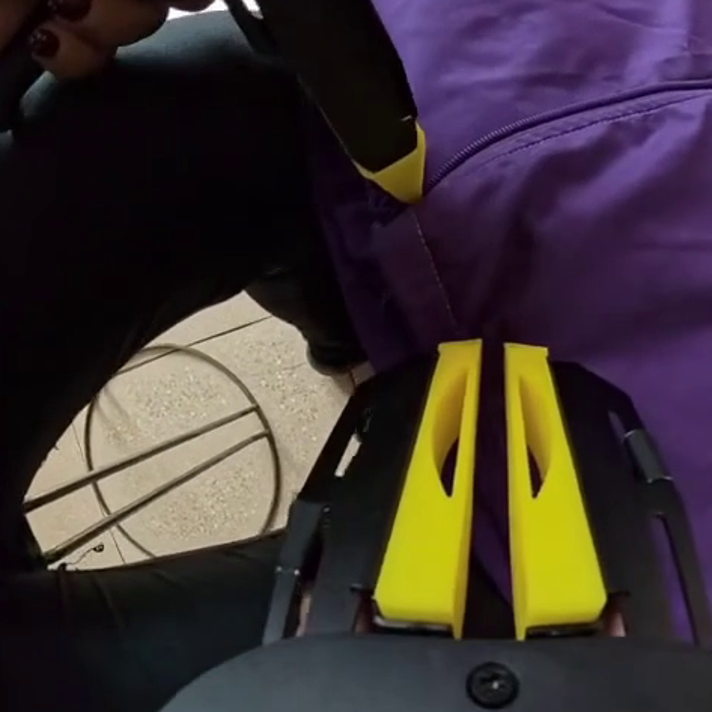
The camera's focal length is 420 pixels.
Q1. Estimate how far from the lens pixel [226, 38] is.
A1. around 6.5 inches

Q2. What depth does the camera see pixel [607, 209] at?
A2. around 6.6 inches

Q3. depth check: pixel [216, 428] beyond pixel [560, 23]?
A3. yes

Q4. Depth to pixel [334, 486], please.
A4. around 3.3 inches

Q5. What distance separates pixel [324, 517] from the camera?
A5. around 3.1 inches

Q6. In three-dimensional space, how far apart are pixel [560, 23] and pixel [334, 486]?
A6. around 9.5 inches

Q7. Compute the depth of pixel [565, 181] in camera coordinates.
A7. around 6.6 inches

Q8. Could you tell me how far apart pixel [324, 517] and pixel [216, 428] really are?
A8. around 29.8 inches

